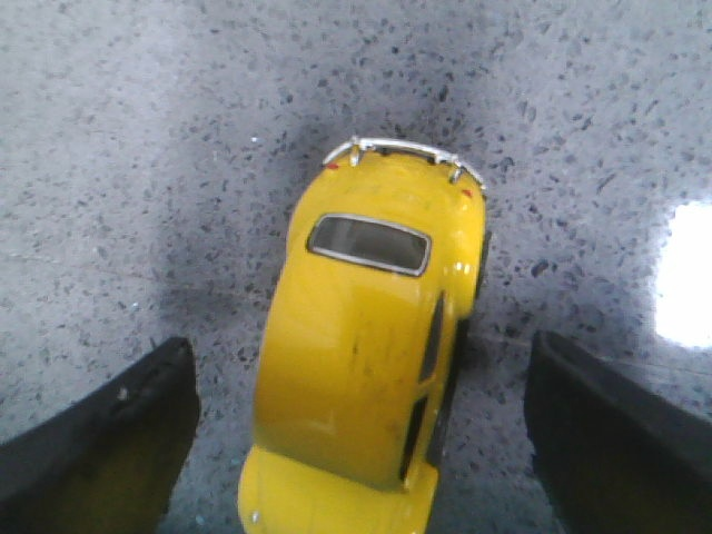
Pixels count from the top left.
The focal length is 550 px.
need distance the surface at (434, 293) to the surface at (576, 217)
(1) 68 mm
(2) 45 mm
(3) 104 mm
2
Is the surface at (126, 111) farther from the camera than the surface at (344, 375)?
(1) No
(2) Yes
2
Could you estimate how far the surface at (448, 438) is from the camera?
(1) 215 mm
(2) 141 mm
2
Depth reading at the surface at (673, 255)?
(1) 124 mm
(2) 64 mm
1
